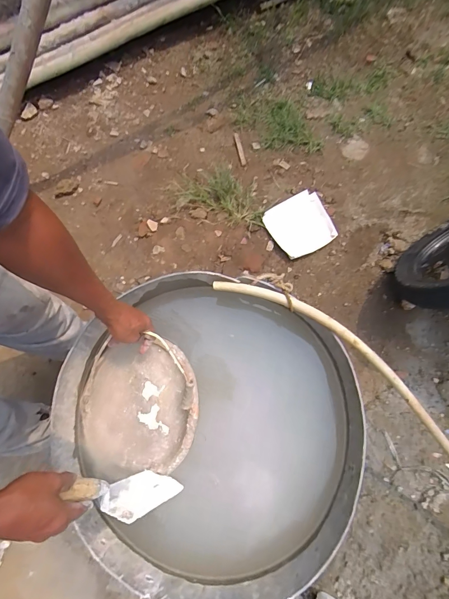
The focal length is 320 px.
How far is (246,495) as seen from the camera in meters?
0.63

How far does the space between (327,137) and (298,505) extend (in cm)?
119.1

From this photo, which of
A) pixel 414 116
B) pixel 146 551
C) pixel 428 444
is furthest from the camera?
pixel 414 116

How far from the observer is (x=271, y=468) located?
2.101ft

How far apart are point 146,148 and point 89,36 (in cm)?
68.2

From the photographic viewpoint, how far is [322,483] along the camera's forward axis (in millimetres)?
614

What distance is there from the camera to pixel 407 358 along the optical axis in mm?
1006

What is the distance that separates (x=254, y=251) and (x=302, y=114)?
644 mm

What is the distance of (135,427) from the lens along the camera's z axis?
0.68m

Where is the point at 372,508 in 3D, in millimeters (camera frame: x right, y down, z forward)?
(401, 565, 869)

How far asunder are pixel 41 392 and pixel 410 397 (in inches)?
43.28

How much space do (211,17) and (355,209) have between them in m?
1.26

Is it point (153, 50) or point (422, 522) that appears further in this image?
point (153, 50)

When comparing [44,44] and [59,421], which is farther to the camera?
[44,44]

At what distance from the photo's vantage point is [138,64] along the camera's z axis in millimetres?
1481

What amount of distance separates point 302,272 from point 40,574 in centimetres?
120.5

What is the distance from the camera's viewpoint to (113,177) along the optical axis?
1.30 m

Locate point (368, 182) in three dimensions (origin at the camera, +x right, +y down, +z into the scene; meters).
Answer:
(0.521, -0.424, 1.159)

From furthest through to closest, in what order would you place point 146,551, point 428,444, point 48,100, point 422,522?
point 48,100 > point 428,444 > point 422,522 > point 146,551

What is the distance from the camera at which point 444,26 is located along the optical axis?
1.30 metres

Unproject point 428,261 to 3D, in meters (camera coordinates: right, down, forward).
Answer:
(0.628, -0.118, 0.987)

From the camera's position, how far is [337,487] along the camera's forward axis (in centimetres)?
60.9

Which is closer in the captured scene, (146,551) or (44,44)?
(146,551)
